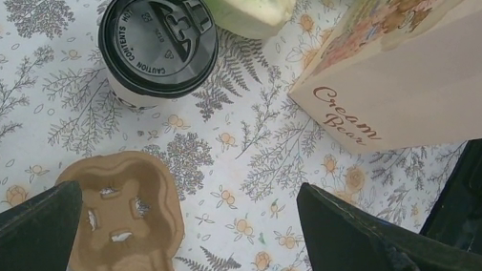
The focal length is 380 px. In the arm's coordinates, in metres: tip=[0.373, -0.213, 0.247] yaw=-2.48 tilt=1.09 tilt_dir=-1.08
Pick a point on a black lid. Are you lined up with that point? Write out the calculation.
Black lid: at (157, 32)
Where the gripper would land if lowered vertically: (120, 206)
Offset right in the image: about 0.006 m
Offset up in the image: about 0.121 m
Image right, in the arm's axes = (cos(yaw), sin(yaw)) = (cos(-2.48), sin(-2.48)) = (-0.789, -0.614)
Image up, in the arm's axes = (-sin(yaw), cos(yaw)) = (0.614, -0.789)
Move = offset right * image right + offset up * image up = 0.006 * (-0.789, -0.614) + 0.121 * (0.614, -0.789) = (0.070, -0.099) m
Goal = tip + move = (0.373, -0.213) + (0.070, -0.099) = (0.443, -0.312) m
Length of the move = sqrt(0.070^2 + (-0.099)^2) = 0.121 m
Lined up (within 0.02 m)? 0.121 >= 0.02, so no
